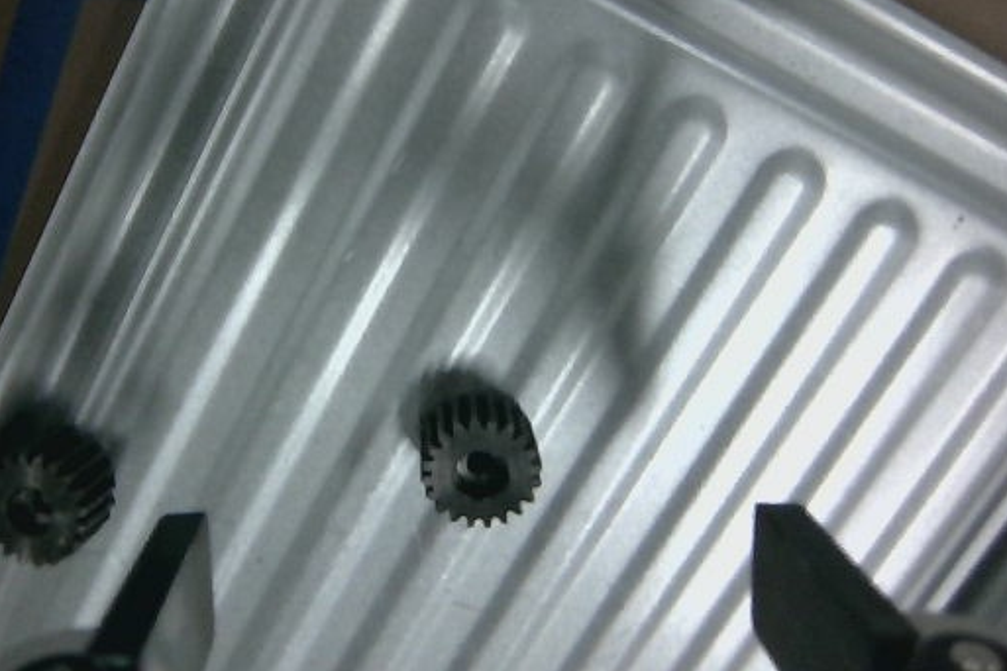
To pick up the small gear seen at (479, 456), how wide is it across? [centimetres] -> 2.1 cm
